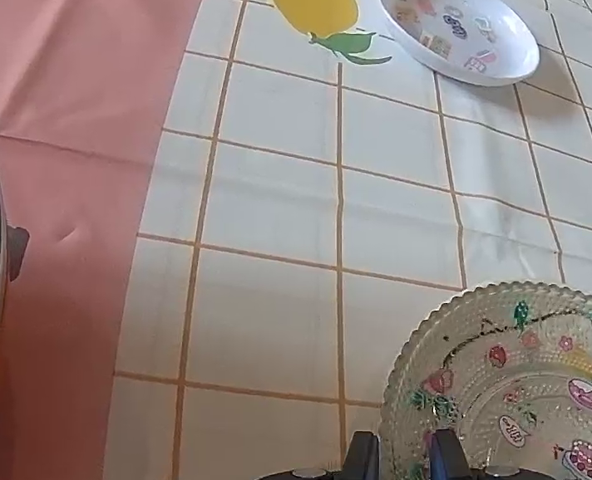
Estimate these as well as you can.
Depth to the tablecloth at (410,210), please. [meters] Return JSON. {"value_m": 0.231}
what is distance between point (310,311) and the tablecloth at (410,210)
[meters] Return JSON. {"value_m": 0.062}
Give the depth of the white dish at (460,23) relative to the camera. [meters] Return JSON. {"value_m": 0.317}
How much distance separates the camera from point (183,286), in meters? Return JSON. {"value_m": 0.187}
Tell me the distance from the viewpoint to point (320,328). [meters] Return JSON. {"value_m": 0.192}
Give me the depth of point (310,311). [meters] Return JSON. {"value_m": 0.195}
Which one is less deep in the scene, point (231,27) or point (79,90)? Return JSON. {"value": "point (79,90)"}
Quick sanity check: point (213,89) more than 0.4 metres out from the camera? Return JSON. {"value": false}
